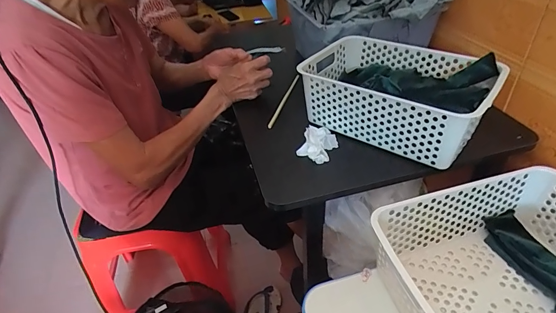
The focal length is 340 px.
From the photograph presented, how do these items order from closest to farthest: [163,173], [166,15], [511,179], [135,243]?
1. [511,179]
2. [163,173]
3. [135,243]
4. [166,15]

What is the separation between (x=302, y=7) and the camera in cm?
92.7

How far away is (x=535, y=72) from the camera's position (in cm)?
63.5

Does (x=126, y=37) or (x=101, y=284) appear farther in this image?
(x=101, y=284)

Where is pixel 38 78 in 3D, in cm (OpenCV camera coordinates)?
(-41.3, -13.4, 58.8)

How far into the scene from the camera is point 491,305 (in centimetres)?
47.7

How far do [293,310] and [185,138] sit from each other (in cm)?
75.3

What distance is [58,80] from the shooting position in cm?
58.9

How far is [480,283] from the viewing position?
1.660ft

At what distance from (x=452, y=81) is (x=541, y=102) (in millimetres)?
173

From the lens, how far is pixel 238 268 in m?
1.511

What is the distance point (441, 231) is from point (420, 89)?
248mm

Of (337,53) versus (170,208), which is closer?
(337,53)

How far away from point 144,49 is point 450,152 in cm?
74.5

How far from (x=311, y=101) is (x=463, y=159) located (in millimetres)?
287

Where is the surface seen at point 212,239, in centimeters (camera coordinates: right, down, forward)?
(-28.1, 35.6, 145.8)

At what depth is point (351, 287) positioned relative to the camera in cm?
51.1

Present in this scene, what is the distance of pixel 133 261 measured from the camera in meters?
1.403

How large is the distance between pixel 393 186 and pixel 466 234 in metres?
0.142

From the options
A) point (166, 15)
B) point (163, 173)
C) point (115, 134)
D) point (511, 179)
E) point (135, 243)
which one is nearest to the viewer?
point (511, 179)

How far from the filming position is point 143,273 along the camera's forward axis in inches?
55.47

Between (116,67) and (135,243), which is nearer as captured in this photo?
(116,67)

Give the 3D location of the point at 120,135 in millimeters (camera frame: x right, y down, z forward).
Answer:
(-299, -41, 646)
